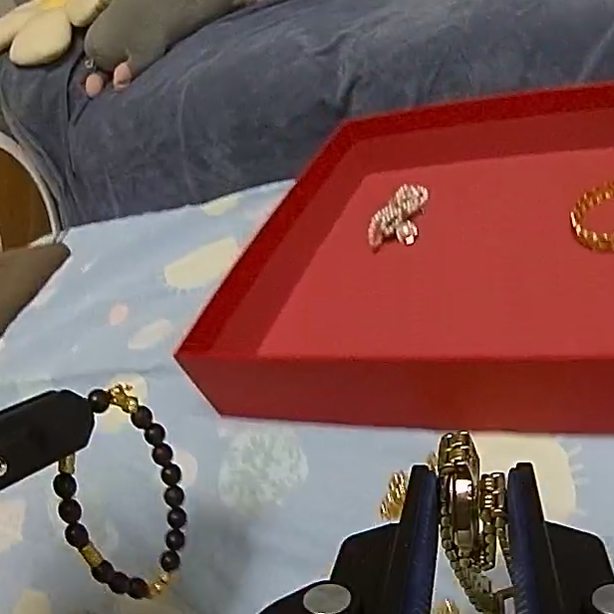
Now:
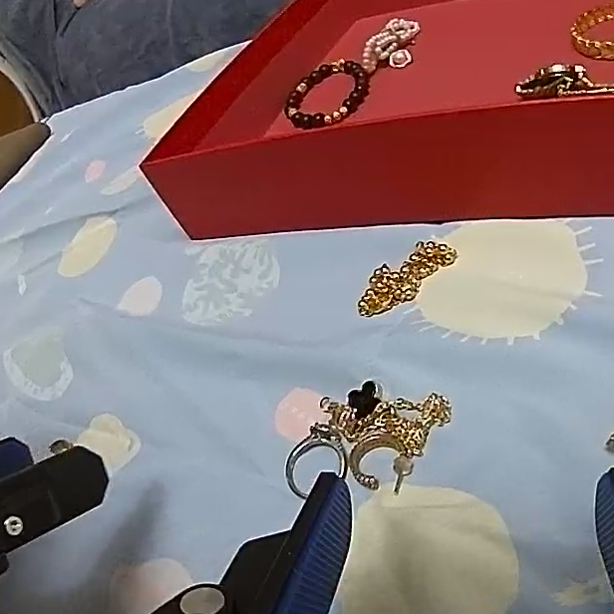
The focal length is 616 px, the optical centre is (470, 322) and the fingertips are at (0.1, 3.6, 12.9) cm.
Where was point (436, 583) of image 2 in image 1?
out of view
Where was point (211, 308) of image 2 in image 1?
[246, 494]
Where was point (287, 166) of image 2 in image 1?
[313, 380]
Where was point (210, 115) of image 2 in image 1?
[234, 297]
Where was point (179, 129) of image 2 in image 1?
[208, 315]
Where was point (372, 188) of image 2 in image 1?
[390, 403]
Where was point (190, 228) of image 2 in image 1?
[220, 408]
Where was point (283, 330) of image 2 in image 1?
[314, 528]
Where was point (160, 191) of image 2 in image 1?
[191, 376]
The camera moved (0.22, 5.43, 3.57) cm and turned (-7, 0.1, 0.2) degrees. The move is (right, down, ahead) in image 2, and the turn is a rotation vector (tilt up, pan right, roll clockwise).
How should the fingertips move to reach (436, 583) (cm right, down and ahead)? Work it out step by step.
In image 1: out of view, so can't triangulate
Depth by eye ≈ 14.8 cm
Right of the camera ≈ -0.9 cm
Down from the camera ≈ 6.7 cm
From the fingertips = (right, down, depth) − fingertips = (-0.9, 6.7, 14.8) − (0.1, 3.6, 12.9) = (-1.0, 3.1, 1.9) cm
Between the fingers? no
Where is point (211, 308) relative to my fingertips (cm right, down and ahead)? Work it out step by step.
In image 1: (246, 494)
Lens distortion: too large to triangulate
Depth by eye ≈ 24.2 cm
Right of the camera ≈ -10.8 cm
Down from the camera ≈ -0.6 cm
From the fingertips = (right, down, depth) − fingertips = (-10.8, -0.6, 24.2) − (0.1, 3.6, 12.9) = (-10.9, -4.2, 11.3) cm
Between the fingers? no
